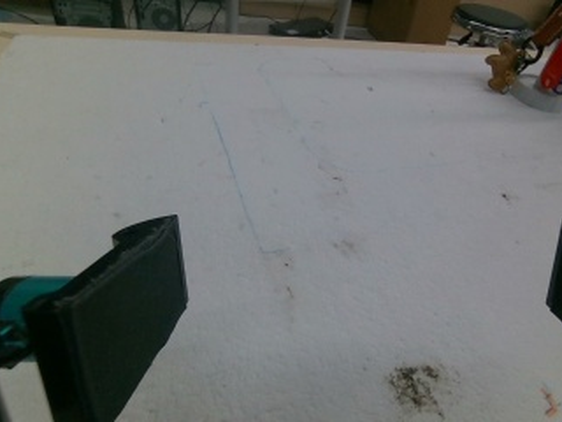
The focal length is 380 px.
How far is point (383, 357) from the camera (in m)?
0.156
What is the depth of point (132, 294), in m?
0.062
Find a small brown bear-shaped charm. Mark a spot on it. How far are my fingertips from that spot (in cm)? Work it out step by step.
Where the fingertips would meet: at (361, 236), depth ≈ 11.4 cm
Small brown bear-shaped charm: at (503, 62), depth ≈ 38.4 cm
Forward = object depth − fingertip depth = 38.4 − 11.4 = 27.0 cm
Right of the fingertips ≈ 16.7 cm
Down from the fingertips ≈ -15.8 cm
Distance = √(forward² + right² + down²) = √(27.0² + 16.7² + (-15.8)²) = 35.5 cm
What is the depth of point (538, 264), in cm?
21.4
